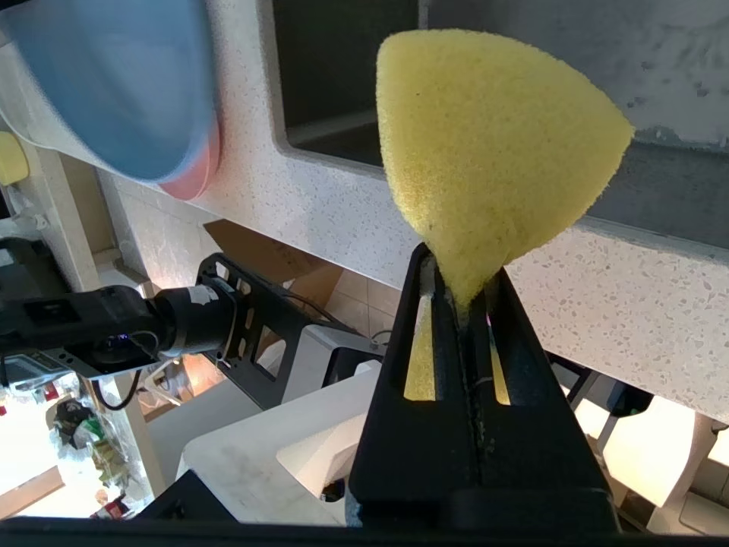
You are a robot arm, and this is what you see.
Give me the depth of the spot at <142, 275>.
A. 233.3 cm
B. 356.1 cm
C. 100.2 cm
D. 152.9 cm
B

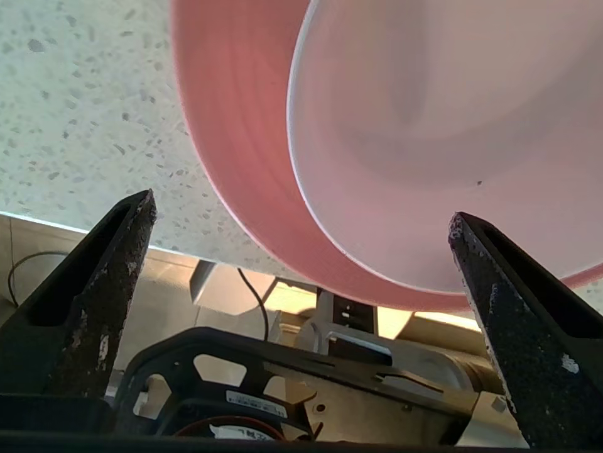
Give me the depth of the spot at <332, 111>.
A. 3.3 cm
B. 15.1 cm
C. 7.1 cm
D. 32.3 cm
B

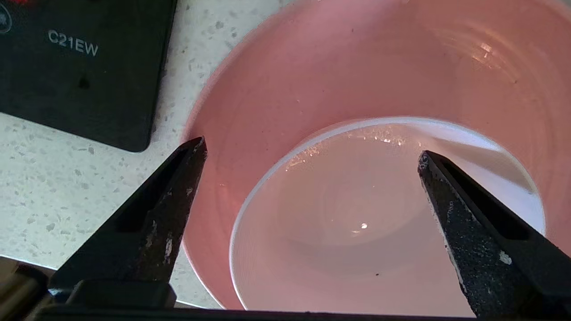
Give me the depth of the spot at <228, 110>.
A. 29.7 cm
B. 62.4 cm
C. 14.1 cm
C

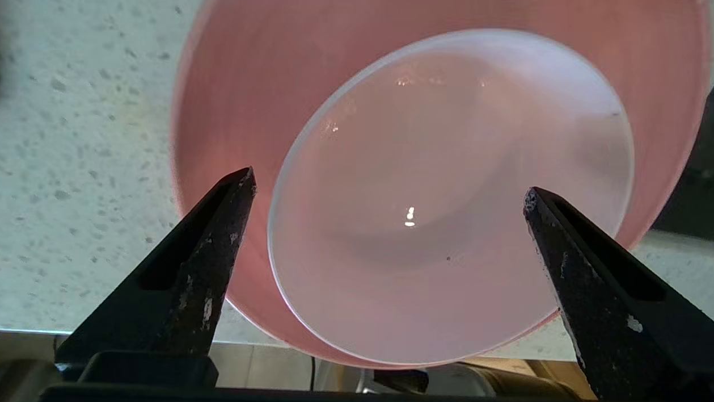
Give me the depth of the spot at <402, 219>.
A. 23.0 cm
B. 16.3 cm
B

